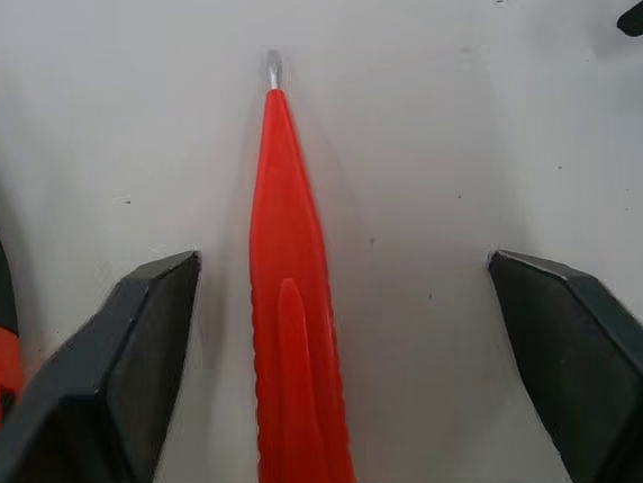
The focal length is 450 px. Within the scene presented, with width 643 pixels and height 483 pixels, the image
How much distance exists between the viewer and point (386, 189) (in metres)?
0.111

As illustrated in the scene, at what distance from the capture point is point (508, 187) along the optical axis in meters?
0.111

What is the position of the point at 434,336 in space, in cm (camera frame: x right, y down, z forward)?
(2.4, 2.0, 9.6)

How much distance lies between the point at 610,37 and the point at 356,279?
0.336 feet

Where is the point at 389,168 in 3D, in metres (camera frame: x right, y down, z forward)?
(0.017, -0.019, 0.114)

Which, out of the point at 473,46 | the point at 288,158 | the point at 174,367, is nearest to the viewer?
the point at 174,367

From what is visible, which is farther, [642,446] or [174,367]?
[174,367]

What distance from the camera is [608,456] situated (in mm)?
64

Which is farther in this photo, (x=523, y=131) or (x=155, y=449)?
(x=523, y=131)

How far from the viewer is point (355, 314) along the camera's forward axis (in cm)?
9.8

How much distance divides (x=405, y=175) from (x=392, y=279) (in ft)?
0.093

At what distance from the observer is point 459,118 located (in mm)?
119

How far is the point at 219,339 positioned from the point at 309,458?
3.3 cm

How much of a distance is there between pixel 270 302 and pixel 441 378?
39 millimetres

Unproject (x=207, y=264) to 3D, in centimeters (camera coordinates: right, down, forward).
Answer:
(-2.7, 0.5, 10.5)

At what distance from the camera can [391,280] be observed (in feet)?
0.331

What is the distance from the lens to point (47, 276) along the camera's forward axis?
0.346 ft

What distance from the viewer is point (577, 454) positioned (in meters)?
0.070

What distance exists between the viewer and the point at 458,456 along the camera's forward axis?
8.7 cm

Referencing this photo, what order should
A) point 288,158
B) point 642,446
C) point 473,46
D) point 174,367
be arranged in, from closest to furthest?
point 642,446 < point 174,367 < point 288,158 < point 473,46

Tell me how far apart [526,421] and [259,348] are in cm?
5.6

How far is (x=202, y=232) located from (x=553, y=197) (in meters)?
0.086

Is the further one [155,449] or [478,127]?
[478,127]
